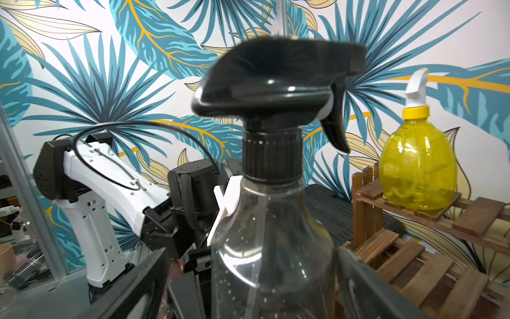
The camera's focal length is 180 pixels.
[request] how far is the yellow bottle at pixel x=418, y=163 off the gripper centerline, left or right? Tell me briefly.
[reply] Around 236 millimetres to the right.
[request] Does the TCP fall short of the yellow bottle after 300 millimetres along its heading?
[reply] Nope.
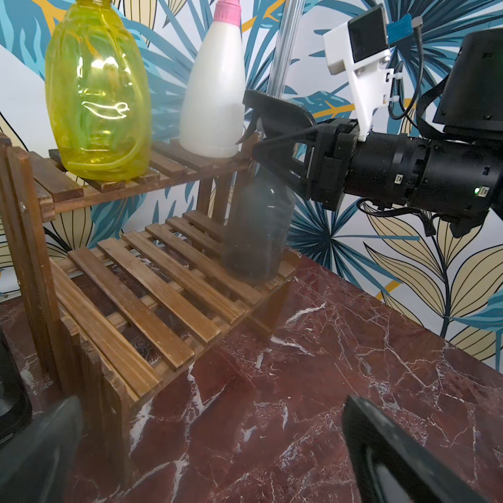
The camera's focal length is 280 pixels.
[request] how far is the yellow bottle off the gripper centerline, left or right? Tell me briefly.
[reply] Around 85 millimetres to the left.
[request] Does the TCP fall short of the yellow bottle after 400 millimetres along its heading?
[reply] Nope.
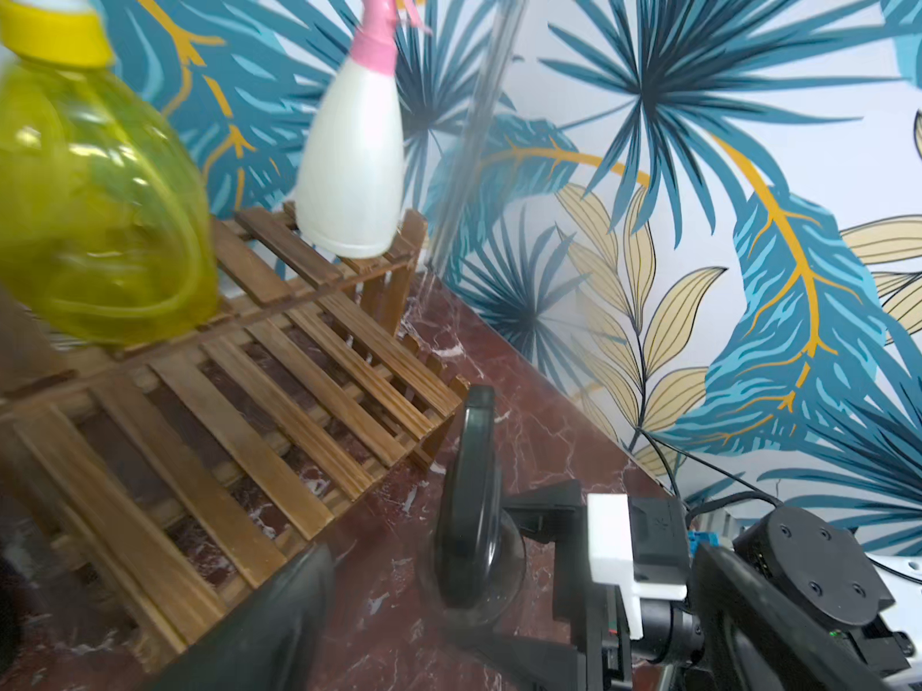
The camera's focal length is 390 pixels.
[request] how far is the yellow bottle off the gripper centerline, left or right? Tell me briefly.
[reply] Around 178 millimetres to the left.
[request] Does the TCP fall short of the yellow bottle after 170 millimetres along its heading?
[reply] Nope.
